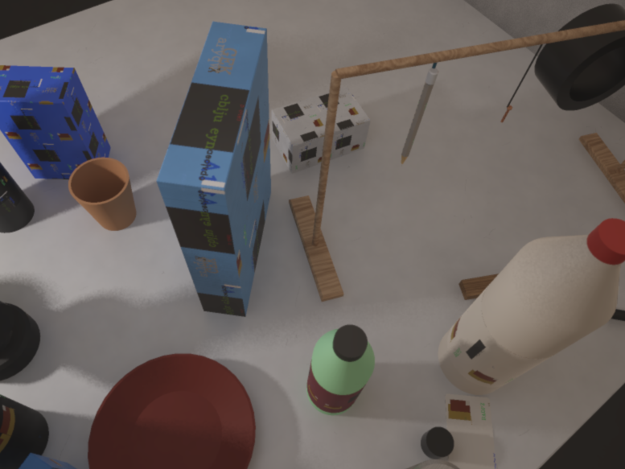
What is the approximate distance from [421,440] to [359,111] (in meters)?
0.45

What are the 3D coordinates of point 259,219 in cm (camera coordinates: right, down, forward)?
(-6.8, -2.0, 63.4)

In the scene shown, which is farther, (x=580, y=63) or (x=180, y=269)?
(x=180, y=269)

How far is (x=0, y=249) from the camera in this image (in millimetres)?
659

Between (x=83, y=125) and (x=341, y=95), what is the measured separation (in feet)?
1.19

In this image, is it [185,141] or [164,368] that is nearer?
[185,141]

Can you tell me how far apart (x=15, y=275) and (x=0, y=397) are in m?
0.22

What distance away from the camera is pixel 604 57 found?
1.876 ft

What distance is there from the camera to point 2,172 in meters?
0.61

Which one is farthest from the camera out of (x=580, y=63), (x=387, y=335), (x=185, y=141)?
(x=387, y=335)

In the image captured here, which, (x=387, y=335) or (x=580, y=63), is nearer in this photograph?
(x=580, y=63)

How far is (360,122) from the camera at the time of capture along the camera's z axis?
72.1cm

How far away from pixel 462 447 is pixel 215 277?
0.34 meters

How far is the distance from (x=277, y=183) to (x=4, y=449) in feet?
1.50

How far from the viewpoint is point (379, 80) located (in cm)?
85.9

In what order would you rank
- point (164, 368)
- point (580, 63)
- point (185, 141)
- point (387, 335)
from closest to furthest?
point (185, 141), point (580, 63), point (164, 368), point (387, 335)

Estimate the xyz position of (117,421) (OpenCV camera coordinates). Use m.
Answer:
(-0.216, 0.208, 0.550)

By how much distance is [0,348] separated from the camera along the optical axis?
0.55 meters

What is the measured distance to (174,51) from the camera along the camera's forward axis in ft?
2.84

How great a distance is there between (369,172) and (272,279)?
0.759ft

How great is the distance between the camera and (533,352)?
1.481 feet

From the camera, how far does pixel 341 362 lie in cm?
44.8

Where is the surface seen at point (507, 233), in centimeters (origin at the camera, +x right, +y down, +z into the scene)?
(28.3, -0.1, 71.7)
